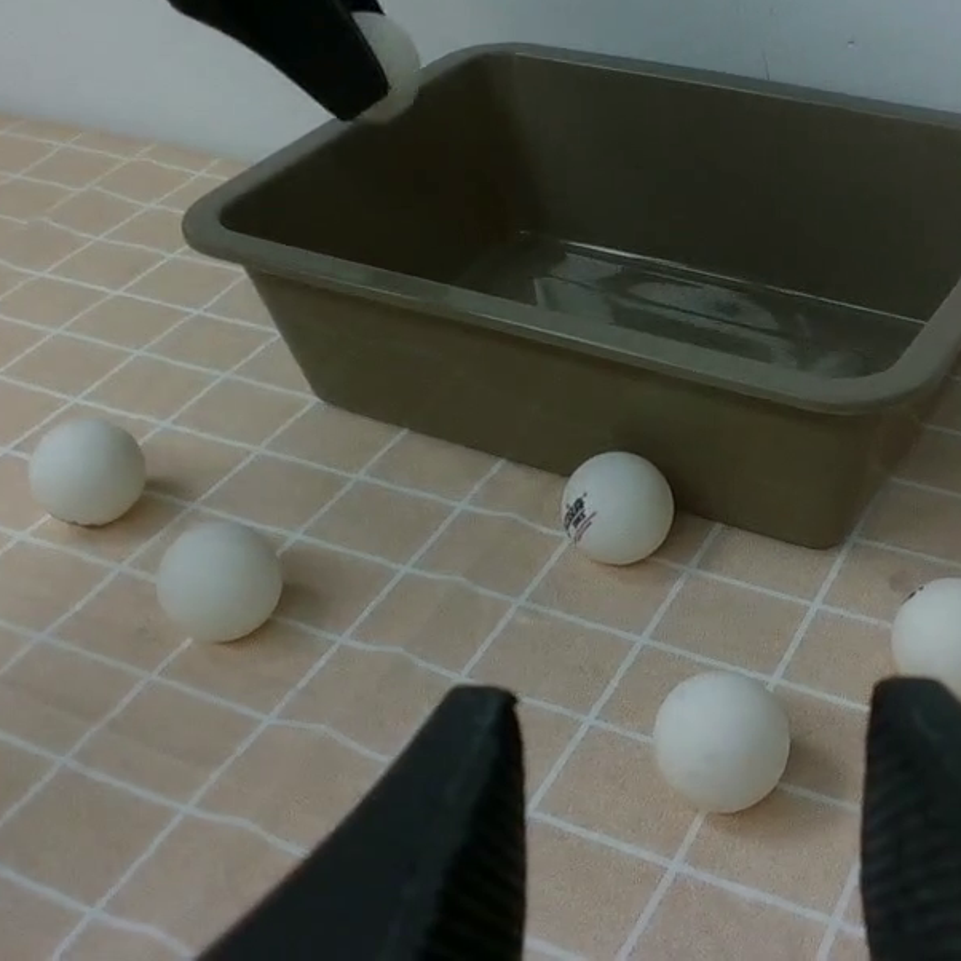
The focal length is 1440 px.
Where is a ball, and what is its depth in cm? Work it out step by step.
Position in the image: (720, 723)
Edges: (721, 672), (721, 811)
Size in pixels = 811 - 672 = 139 px
True size ~ 3.9 cm
Depth = focal length * true size / size in pixels = 1440 * 3.9 / 139 = 40.4 cm
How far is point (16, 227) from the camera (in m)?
0.761
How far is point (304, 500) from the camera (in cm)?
56.5
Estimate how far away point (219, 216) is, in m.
0.569
